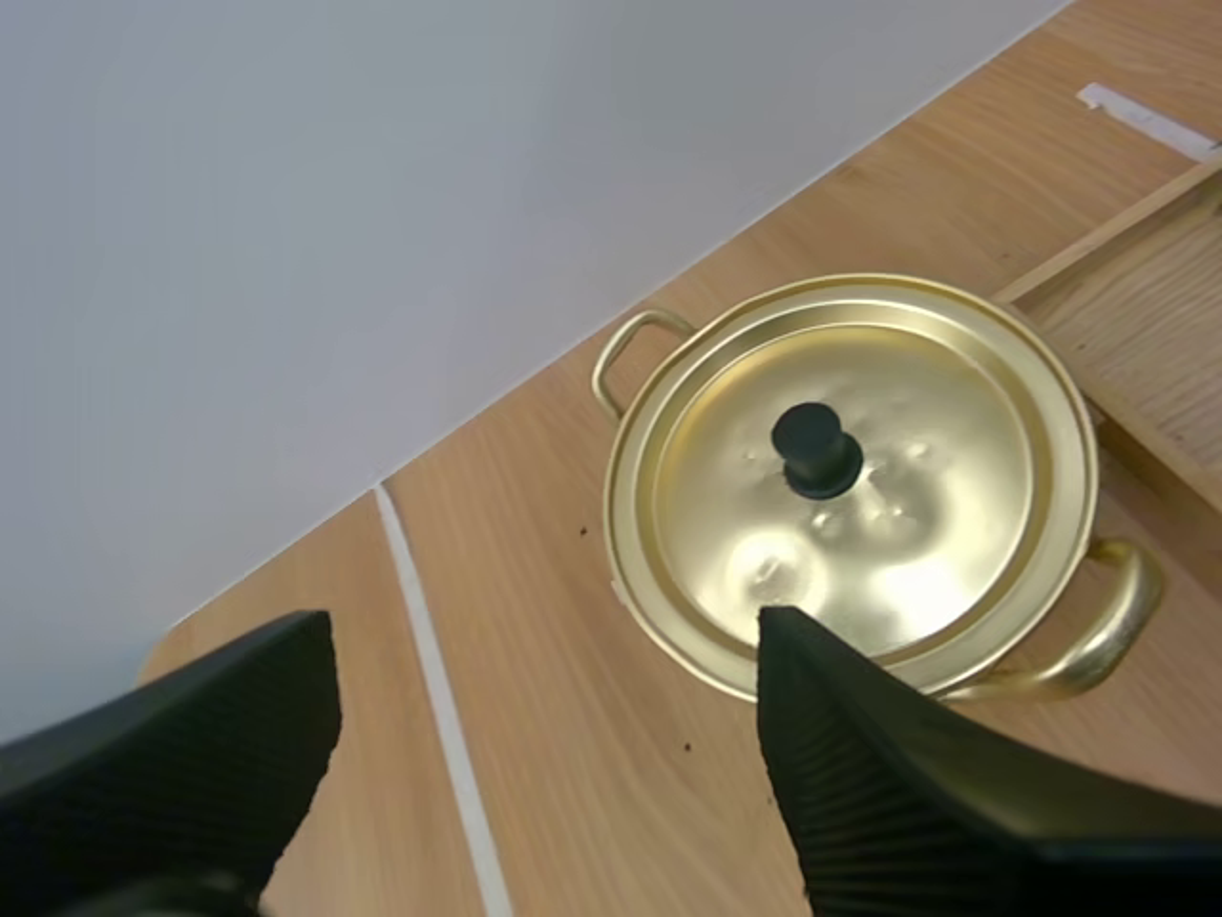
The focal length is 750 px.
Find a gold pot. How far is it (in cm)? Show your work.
Location: (863, 449)
Edges: (604, 498), (1096, 481)
Size in pixels = sqrt((1096 - 604)**2 + (498 - 481)**2) = 492 px
Physical size ~ 16.9 cm
Distance = focal length * physical size / size in pixels = 750 * 16.9 / 492 = 25.8 cm
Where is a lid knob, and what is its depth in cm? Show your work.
Location: (821, 453)
Edges: (800, 403), (835, 494)
Size in pixels = sqrt((835 - 800)**2 + (494 - 403)**2) = 97 px
Physical size ~ 3.4 cm
Distance = focal length * physical size / size in pixels = 750 * 3.4 / 97 = 26.3 cm
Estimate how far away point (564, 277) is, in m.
0.41
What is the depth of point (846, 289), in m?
0.30
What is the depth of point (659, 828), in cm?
30.6
